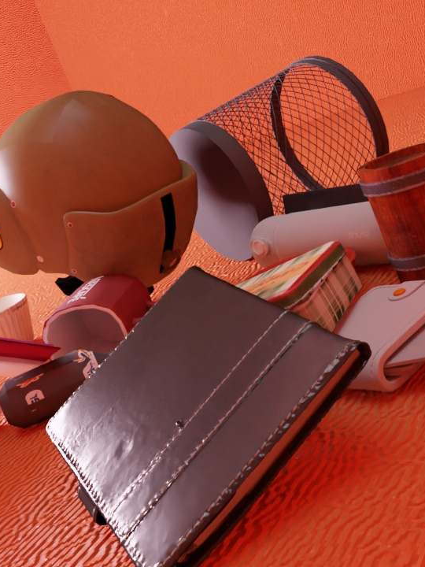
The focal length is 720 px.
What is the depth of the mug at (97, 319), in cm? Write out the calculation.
Opposite edges: (136, 278), (62, 353)
Actual size across the line of sight ≈ 10.5 cm
Apparent size = √((136 - 62)² + (353 - 278)²) = 105 px
Depth = focal length · actual size / apparent size = 720 · 10.5 / 105 = 72.0 cm
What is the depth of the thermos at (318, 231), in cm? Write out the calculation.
Opposite edges: (251, 251), (380, 231)
Actual size across the line of sight ≈ 14.1 cm
Apparent size = √((380 - 251)² + (251 - 231)²) = 131 px
Depth = focal length · actual size / apparent size = 720 · 14.1 / 131 = 77.5 cm
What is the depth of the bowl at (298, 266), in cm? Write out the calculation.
Opposite edges: (247, 284), (343, 246)
Actual size across the line of sight ≈ 10.0 cm
Apparent size = √((343 - 247)² + (284 - 246)²) = 103 px
Depth = focal length · actual size / apparent size = 720 · 10.0 / 103 = 69.9 cm
